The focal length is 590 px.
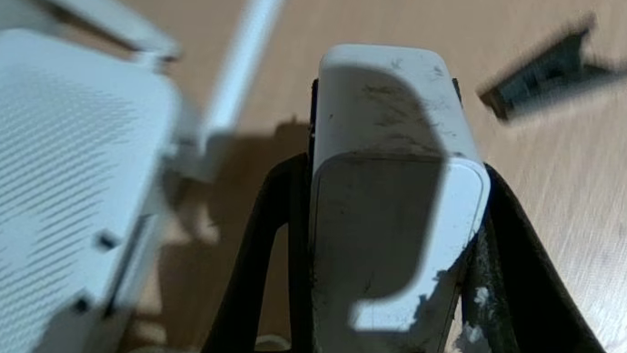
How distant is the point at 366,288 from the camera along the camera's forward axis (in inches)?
4.21

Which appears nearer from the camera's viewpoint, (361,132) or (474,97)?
(361,132)

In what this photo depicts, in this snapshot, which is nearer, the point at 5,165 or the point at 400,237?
the point at 400,237

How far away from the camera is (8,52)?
30.0 cm

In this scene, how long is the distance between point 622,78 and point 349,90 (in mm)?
220

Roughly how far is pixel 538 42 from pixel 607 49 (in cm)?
3.2

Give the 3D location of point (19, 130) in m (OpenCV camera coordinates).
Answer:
(-0.142, -0.022, 0.291)

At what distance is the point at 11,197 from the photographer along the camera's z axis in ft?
0.94

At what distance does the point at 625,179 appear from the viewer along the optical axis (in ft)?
0.90

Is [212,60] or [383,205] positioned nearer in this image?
[383,205]

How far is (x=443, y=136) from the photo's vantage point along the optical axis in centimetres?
9.8

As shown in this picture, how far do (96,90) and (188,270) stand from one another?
0.11m

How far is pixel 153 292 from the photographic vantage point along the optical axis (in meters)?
0.33

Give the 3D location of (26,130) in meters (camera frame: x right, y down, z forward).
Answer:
(-0.137, -0.022, 0.290)

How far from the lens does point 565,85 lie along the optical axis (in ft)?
0.90

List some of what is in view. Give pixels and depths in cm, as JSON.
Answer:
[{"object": "white adapter", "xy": [392, 228], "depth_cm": 9.9}]

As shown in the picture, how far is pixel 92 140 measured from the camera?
0.28 m

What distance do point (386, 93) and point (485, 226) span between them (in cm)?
3.0
